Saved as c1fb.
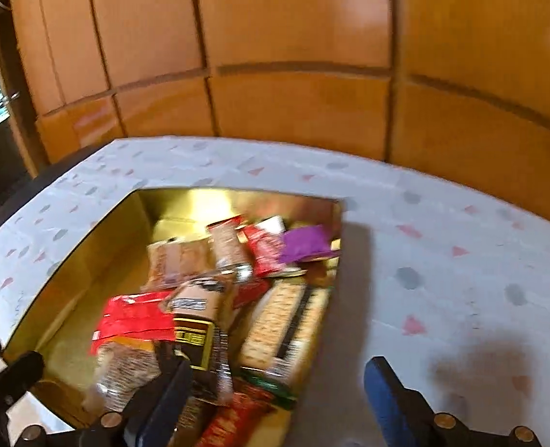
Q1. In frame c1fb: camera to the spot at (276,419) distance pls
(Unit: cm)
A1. Around 17.4 centimeters.

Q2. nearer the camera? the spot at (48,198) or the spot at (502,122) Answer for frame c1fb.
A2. The spot at (502,122).

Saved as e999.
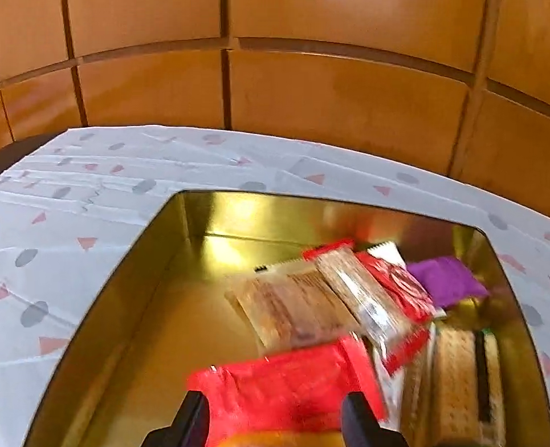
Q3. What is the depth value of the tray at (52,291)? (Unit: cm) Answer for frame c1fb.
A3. Around 24.9 centimeters.

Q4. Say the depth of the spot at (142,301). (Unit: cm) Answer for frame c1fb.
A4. Around 25.1 centimeters.

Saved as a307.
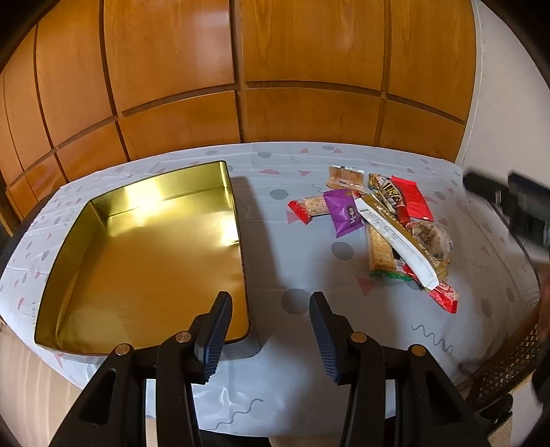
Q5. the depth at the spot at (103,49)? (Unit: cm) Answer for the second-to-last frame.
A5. Around 59.4 centimeters.

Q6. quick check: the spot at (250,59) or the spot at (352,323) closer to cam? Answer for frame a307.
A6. The spot at (352,323).

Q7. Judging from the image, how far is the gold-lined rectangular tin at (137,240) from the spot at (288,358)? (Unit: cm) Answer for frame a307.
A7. Around 26.0 centimeters.

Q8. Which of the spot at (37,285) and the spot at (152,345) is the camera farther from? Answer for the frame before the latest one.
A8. The spot at (37,285).

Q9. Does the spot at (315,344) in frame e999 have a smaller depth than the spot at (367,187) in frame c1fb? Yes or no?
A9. Yes.

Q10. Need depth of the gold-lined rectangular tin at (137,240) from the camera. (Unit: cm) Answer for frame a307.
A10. Around 27.1 centimeters.

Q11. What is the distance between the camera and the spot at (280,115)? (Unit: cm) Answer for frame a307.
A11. Around 48.0 centimeters.

